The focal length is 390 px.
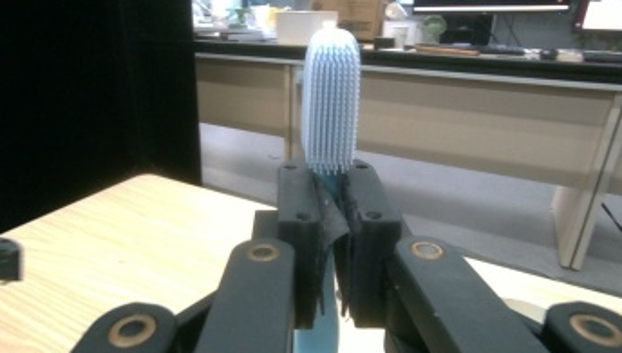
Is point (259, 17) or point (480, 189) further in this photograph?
point (480, 189)

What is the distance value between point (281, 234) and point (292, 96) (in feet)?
5.39

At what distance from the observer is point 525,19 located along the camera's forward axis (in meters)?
1.70

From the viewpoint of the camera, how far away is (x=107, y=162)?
143.4cm

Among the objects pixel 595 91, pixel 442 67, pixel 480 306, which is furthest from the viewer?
pixel 595 91

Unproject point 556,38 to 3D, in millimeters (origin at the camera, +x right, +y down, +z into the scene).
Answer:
(1018, -575, 1673)

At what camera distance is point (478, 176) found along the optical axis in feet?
7.54

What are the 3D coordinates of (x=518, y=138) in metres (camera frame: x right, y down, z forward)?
(0.716, -0.134, 1.402)

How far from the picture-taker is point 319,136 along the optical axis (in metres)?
0.09

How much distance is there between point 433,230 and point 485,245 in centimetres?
21.2

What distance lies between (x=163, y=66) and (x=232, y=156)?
1.18 metres

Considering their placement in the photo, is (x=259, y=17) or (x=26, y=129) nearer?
(x=26, y=129)

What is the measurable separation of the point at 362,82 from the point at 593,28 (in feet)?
2.75

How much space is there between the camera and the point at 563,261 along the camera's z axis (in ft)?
5.11

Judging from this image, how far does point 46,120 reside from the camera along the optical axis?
1199 millimetres

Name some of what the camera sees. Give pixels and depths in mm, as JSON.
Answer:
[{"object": "light blue toothbrush", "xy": [331, 113], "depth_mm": 90}]

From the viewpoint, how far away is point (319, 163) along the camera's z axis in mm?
96

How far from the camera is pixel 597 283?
1.47 m
